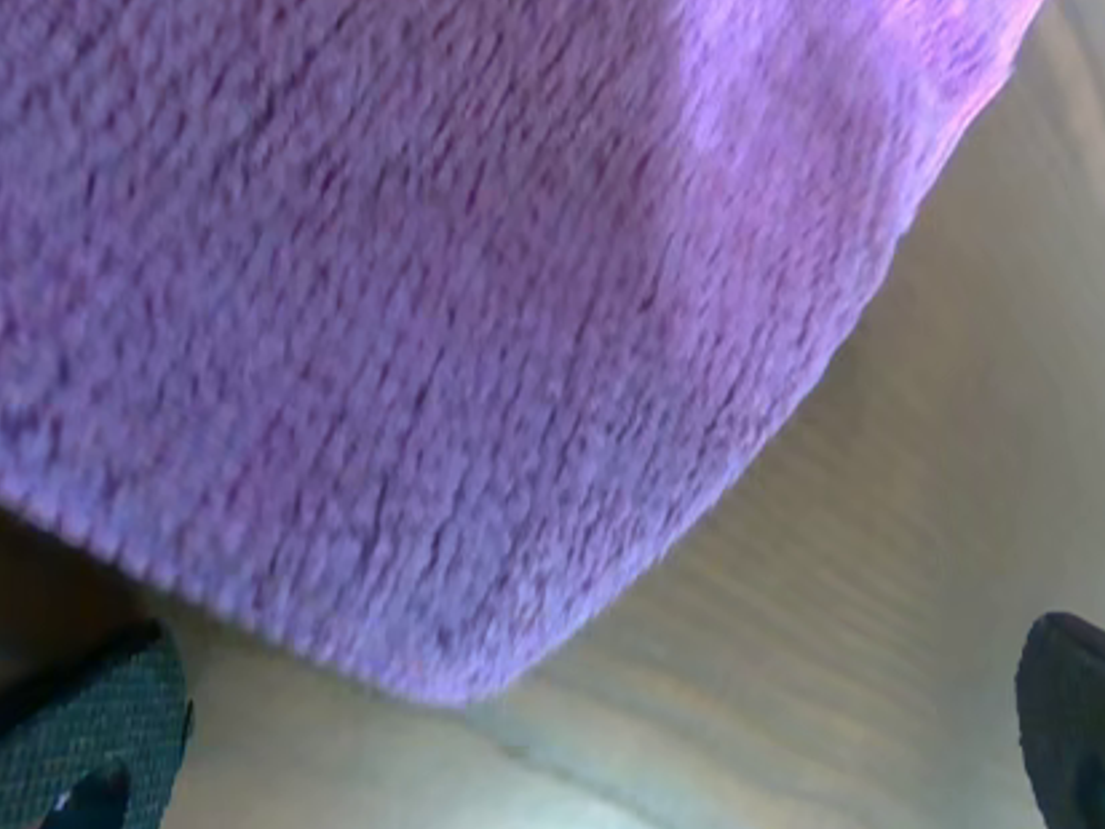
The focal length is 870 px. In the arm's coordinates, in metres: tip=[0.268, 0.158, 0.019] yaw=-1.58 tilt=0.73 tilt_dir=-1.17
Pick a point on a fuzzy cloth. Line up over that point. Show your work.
Fuzzy cloth: at (322, 220)
Where the gripper would land: (436, 590)
Gap right in the picture ~ -0.018 m
Gap up in the picture ~ 0.050 m
Picture right, in the arm's axes = (cos(yaw), sin(yaw)) = (cos(-1.58), sin(-1.58)) = (-0.009, -1.000)
Picture up, in the arm's axes = (-sin(yaw), cos(yaw)) = (1.000, -0.009)
Move = gap right * picture right + gap up * picture up = -0.018 * (-0.009, -1.000) + 0.050 * (1.000, -0.009) = (0.050, 0.018) m
New position = tip + move = (0.268, 0.158) + (0.050, 0.018) = (0.318, 0.176) m
Distance to move = sqrt(0.050**2 + 0.018**2) = 0.053 m
Lined up before moving (within 0.02 m)? 0.053 >= 0.02, so no
